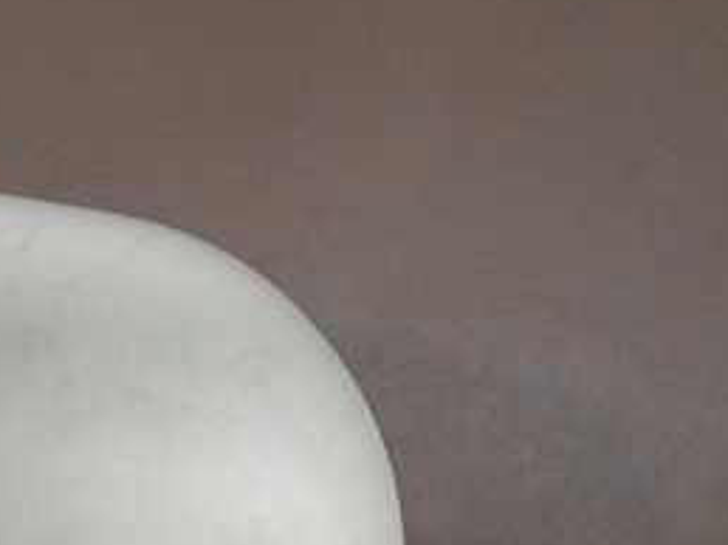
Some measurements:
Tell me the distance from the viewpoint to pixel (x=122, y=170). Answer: about 349 mm
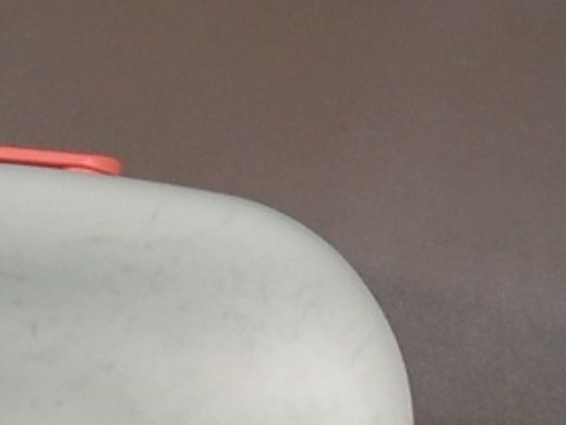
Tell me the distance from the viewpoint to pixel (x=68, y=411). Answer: about 168 mm
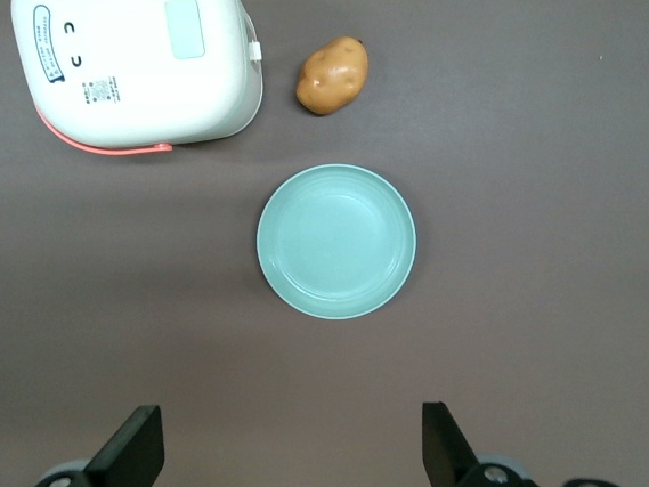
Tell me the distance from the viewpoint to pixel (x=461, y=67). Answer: about 529 mm
